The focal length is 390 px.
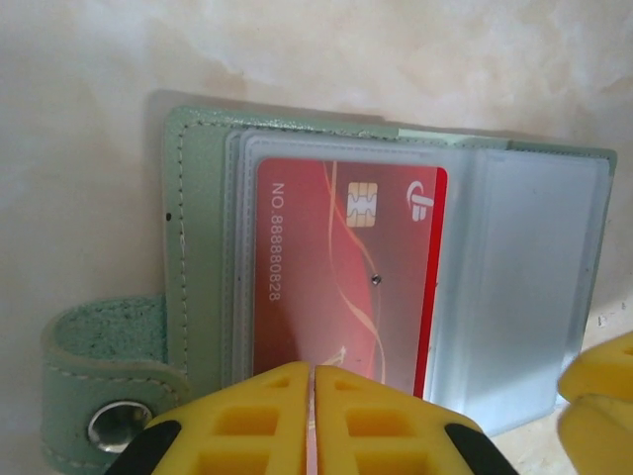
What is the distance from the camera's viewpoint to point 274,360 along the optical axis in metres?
0.094

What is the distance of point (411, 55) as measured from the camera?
10.5 cm

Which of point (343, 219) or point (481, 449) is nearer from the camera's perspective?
point (481, 449)

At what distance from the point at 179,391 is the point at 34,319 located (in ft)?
0.112

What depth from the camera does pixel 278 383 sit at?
0.264 ft

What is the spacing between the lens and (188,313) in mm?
86

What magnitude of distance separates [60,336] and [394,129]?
3.65 inches

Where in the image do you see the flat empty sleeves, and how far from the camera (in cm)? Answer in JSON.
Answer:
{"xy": [534, 287], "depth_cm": 13.3}

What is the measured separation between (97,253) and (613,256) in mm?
193

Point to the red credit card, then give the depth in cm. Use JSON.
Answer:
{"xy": [336, 287], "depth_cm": 9.8}

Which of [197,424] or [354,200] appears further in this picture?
[354,200]

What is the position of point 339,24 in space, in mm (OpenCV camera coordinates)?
(7, -53, 94)

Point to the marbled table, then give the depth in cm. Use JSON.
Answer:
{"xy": [79, 89], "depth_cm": 7.5}

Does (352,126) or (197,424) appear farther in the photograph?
(352,126)

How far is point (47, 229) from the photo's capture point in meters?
0.076

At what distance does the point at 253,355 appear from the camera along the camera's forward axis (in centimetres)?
9.2

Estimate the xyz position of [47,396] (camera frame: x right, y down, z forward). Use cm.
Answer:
(-4.7, 2.8, 6.8)

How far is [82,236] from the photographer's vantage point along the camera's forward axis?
79 millimetres

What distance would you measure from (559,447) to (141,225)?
0.200 m

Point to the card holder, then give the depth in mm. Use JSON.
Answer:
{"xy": [198, 178], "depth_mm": 82}

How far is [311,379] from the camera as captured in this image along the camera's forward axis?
9.0 centimetres
